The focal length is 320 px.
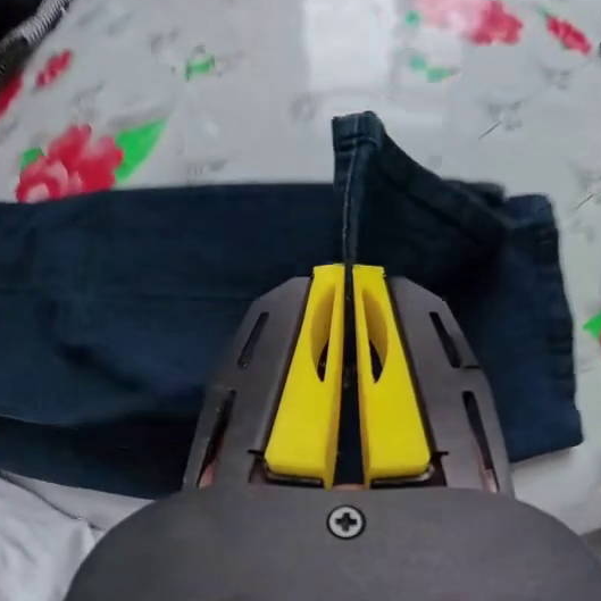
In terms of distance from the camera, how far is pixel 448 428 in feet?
0.207

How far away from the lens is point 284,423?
0.070m

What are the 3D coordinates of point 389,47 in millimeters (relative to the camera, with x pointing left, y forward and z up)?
(-84, 252, 257)

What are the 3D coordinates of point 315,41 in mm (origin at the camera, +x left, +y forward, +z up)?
(-8, 262, 266)

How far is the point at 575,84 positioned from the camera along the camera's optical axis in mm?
221

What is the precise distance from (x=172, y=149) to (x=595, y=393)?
45.3 cm

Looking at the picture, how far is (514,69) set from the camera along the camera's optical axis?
9.16 inches

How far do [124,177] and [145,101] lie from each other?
3.66 inches

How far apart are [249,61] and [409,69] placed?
0.536 ft

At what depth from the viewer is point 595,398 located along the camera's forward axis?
0.198m

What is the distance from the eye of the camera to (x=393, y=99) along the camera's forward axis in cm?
24.6

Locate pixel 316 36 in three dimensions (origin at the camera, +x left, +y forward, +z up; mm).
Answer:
(-9, 263, 274)

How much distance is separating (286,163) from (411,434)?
0.242 meters

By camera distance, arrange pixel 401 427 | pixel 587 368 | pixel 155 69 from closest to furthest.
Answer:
pixel 401 427 < pixel 587 368 < pixel 155 69

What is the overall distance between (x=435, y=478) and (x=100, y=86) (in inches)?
18.86

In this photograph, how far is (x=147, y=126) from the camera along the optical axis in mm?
281

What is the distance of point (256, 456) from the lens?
6.6 cm

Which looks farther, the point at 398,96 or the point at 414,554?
the point at 398,96

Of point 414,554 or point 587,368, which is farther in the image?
point 587,368

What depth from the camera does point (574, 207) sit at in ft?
0.708

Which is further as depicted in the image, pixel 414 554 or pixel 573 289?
pixel 573 289

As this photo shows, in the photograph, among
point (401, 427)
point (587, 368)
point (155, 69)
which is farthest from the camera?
point (155, 69)

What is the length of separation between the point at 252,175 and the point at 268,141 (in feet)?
0.116
